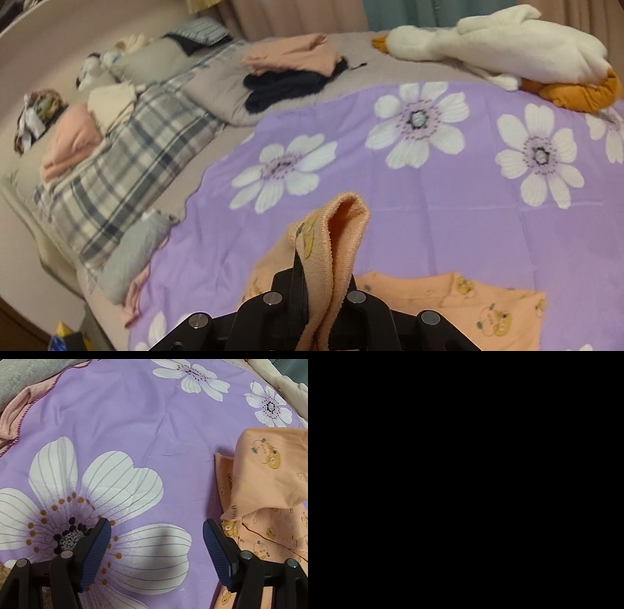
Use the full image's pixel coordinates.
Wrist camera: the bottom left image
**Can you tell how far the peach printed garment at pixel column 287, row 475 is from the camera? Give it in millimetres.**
169 millimetres.

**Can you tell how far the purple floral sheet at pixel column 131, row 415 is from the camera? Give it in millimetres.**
238 millimetres.

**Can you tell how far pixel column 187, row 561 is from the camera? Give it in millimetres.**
170 millimetres.

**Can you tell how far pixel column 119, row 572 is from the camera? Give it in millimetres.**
145 millimetres.

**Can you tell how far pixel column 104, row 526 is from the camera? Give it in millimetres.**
106 millimetres.

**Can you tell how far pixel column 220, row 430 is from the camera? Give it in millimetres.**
306 millimetres.

